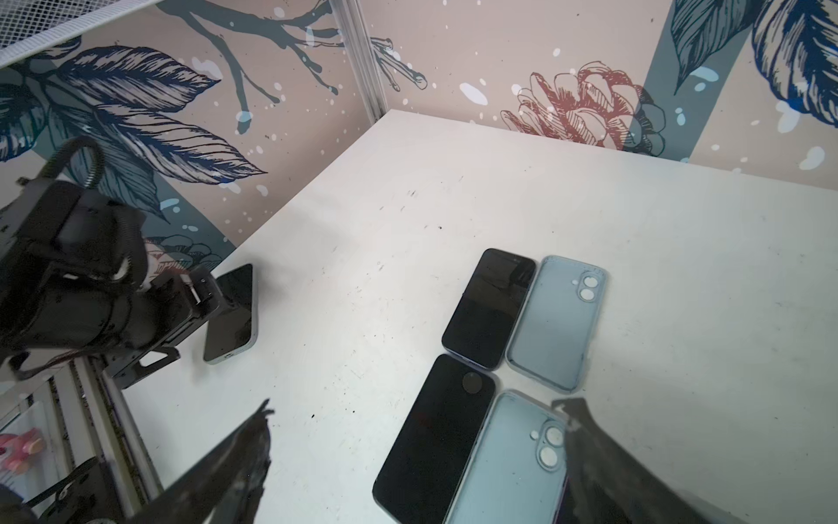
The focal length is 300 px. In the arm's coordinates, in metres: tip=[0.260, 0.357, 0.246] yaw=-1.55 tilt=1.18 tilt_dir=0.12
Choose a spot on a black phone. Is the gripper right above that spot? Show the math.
Black phone: pixel (231, 328)
Spot straight below the gripper: (475, 488)
Error right in the image ≈ -0.324 m
Error up in the image ≈ 0.182 m
Image right, in the arm's axes = (cos(yaw), sin(yaw)) = (cos(-1.55), sin(-1.55)) = (0.021, -1.000)
Image up, in the arm's axes = (-sin(yaw), cos(yaw)) = (1.000, 0.021)
Move = error right × image right + error up × image up = -0.324 × (0.021, -1.000) + 0.182 × (1.000, 0.021) = (0.175, 0.328) m
Target = tip + move = (0.260, 0.357) + (0.175, 0.328) = (0.435, 0.685) m
Length of the move = √(0.175² + 0.328²) = 0.372 m
Lined up (within 0.02 m)? 0.372 ≥ 0.02, so no
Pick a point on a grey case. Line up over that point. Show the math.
Grey case: pixel (548, 346)
Spot straight below the gripper: (475, 488)
Error right in the image ≈ 0.095 m
Error up in the image ≈ 0.117 m
Image right, in the arm's axes = (cos(yaw), sin(yaw)) = (cos(-1.55), sin(-1.55)) = (0.021, -1.000)
Image up, in the arm's axes = (-sin(yaw), cos(yaw)) = (1.000, 0.021)
Move = error right × image right + error up × image up = 0.095 × (0.021, -1.000) + 0.117 × (1.000, 0.021) = (0.119, -0.093) m
Target = tip + move = (0.260, 0.357) + (0.119, -0.093) = (0.379, 0.264) m
Length of the move = √(0.119² + (-0.093)²) = 0.151 m
Lined up to begin with (within 0.02 m)? 0.151 ≥ 0.02, so no
